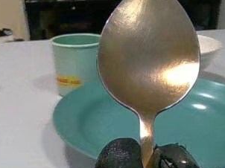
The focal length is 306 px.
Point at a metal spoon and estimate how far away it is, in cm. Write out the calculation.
Position in the image: (147, 51)
Edges: (97, 59), (183, 98)
Apparent size = √((183 - 97)² + (98 - 59)²) = 94 px
Actual size ≈ 3.8 cm
Distance from the camera = focal length · actual size / apparent size = 306 · 3.8 / 94 = 12.4 cm
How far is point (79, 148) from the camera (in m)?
0.271
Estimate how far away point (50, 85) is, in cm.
48.2
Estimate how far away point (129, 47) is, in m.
0.121
